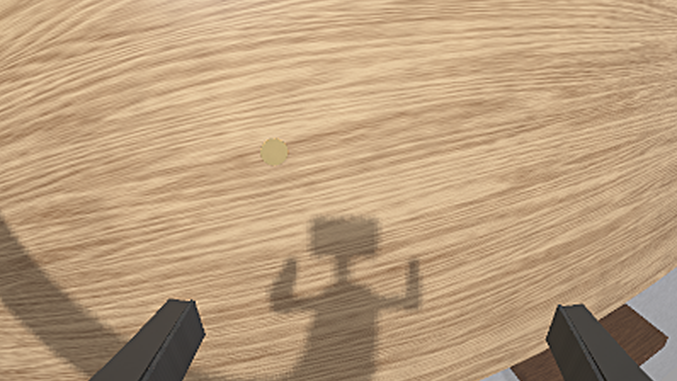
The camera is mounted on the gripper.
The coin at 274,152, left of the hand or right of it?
left

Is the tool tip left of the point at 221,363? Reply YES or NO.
NO.

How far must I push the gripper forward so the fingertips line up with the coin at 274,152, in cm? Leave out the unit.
23.7

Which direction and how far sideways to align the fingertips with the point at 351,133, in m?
0.025 to the left

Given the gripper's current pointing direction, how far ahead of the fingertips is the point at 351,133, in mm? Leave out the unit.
260

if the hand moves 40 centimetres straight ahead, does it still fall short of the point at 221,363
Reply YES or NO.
NO.

